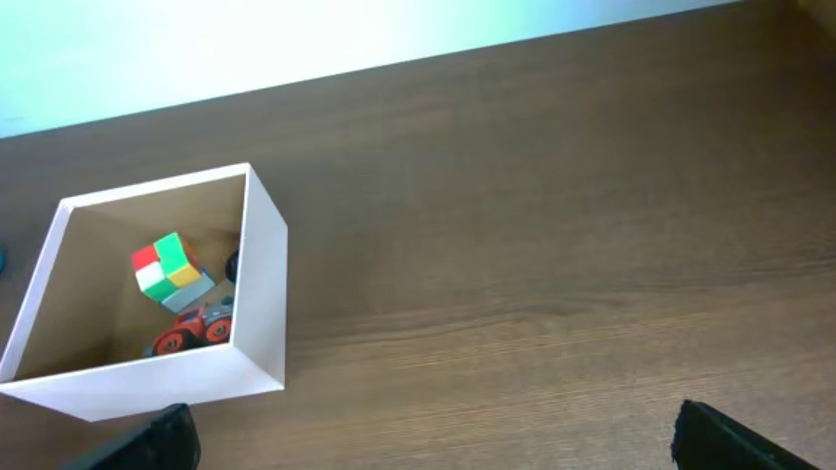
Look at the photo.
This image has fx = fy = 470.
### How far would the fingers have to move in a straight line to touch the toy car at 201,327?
About 37 cm

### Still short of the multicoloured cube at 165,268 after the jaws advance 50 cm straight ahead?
No

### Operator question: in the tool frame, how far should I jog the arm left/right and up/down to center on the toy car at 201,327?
Left 20 cm and down 15 cm

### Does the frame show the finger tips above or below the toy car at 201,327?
Below

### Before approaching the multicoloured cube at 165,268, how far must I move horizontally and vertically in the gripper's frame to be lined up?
Left 25 cm and down 12 cm

